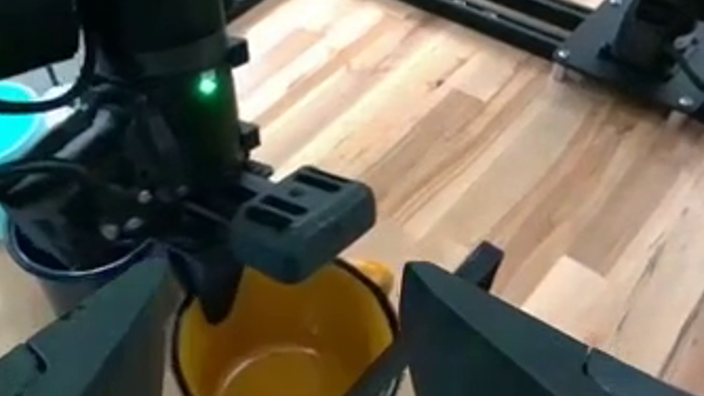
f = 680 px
The spot at (490, 350): less than 0.2 meters from camera?
(A) Yes
(B) No
(A) Yes
At what distance from the camera does the spot at (291, 226) appear?
(A) 0.272 meters
(B) 0.473 meters
(A) 0.272 meters
Measure how far the spot at (608, 298) and the spot at (218, 74) are from each other.
(A) 0.050 meters
(B) 0.185 meters
(C) 0.096 meters
(D) 0.354 meters
(D) 0.354 meters
Depth check: is the spot at (76, 9) in front of the spot at (121, 342) from the camera's point of view?
(A) Yes
(B) No
(B) No
Could you estimate how far the spot at (287, 203) is from the camera?
(A) 1.114 meters
(B) 0.564 meters
(C) 0.145 meters
(D) 0.286 meters
(D) 0.286 meters
between the spot at (608, 298) and the spot at (218, 74) which is further from camera
(A) the spot at (218, 74)
(B) the spot at (608, 298)
(B) the spot at (608, 298)
